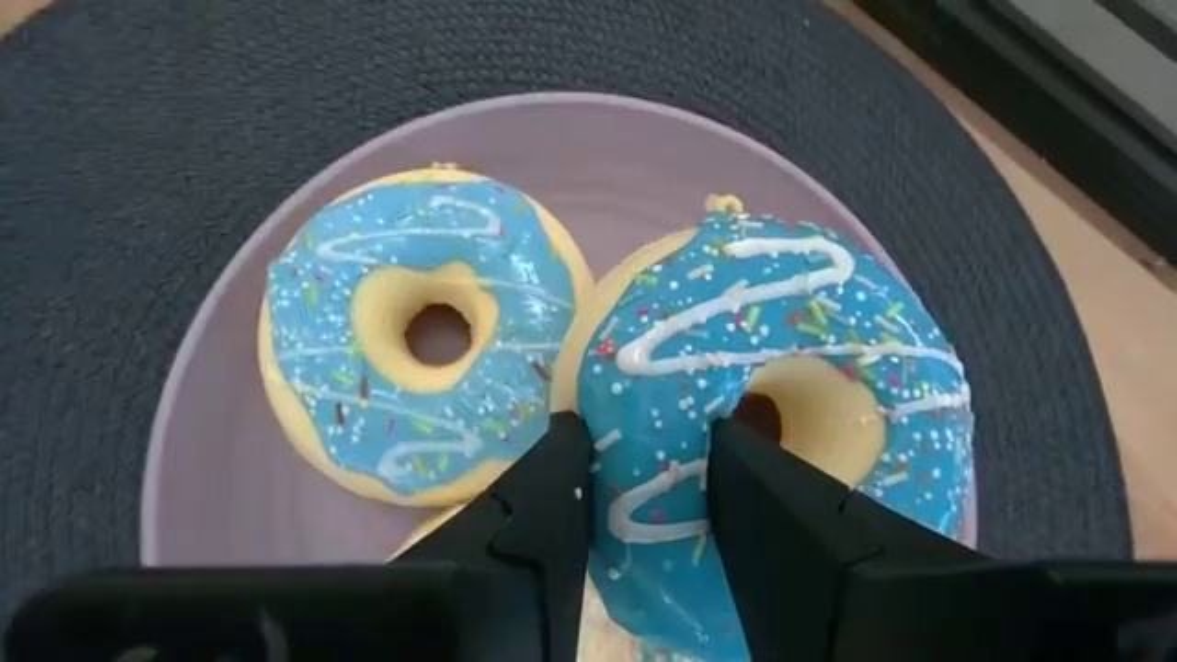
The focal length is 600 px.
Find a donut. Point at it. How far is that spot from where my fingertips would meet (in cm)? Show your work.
Where the fingertips would meet: pixel (645, 437), depth ≈ 10.9 cm
Donut: pixel (434, 238), depth ≈ 13.9 cm
Forward = object depth - fingertip depth = 13.9 - 10.9 = 3.0 cm
Right of the fingertips ≈ -4.6 cm
Down from the fingertips ≈ -4.1 cm
Distance = √(forward² + right² + down²) = √(3.0² + (-4.6)² + (-4.1)²) = 6.9 cm
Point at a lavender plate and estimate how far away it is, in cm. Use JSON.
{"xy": [622, 159], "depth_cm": 17.1}
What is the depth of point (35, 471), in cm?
15.4
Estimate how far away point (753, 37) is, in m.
0.198
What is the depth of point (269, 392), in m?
0.132
